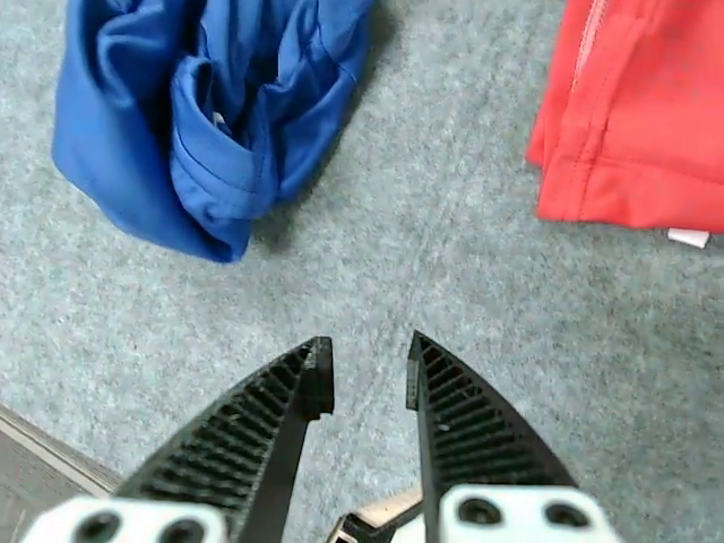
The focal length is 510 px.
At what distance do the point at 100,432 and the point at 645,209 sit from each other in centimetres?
31.5

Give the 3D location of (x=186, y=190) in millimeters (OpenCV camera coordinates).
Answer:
(-69, -32, 219)

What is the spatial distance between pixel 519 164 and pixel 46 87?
297mm

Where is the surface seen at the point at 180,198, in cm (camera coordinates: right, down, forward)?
(-7.2, -2.9, 22.1)

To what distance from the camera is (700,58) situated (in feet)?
0.694

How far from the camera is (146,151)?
21.0cm

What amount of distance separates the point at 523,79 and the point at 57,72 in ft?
0.934

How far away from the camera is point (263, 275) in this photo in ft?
0.916

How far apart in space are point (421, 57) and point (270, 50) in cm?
7.4

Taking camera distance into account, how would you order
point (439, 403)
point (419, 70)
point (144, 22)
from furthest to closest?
point (419, 70) → point (144, 22) → point (439, 403)

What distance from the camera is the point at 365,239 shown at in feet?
0.856

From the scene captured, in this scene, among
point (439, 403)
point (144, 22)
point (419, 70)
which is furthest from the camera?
point (419, 70)

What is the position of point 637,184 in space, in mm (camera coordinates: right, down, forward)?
(120, -33, 214)

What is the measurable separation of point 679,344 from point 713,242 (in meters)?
0.045

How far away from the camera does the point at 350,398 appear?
0.261 meters

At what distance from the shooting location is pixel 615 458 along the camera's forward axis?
0.224 m

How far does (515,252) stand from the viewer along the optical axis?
0.782 feet

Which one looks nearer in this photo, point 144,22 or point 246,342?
point 144,22

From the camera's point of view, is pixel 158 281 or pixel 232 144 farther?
pixel 158 281

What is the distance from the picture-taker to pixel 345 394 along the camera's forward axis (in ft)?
0.860

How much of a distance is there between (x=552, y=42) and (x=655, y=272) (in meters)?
0.113

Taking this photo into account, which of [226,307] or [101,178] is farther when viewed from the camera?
[226,307]

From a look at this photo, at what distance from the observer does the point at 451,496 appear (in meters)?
0.076
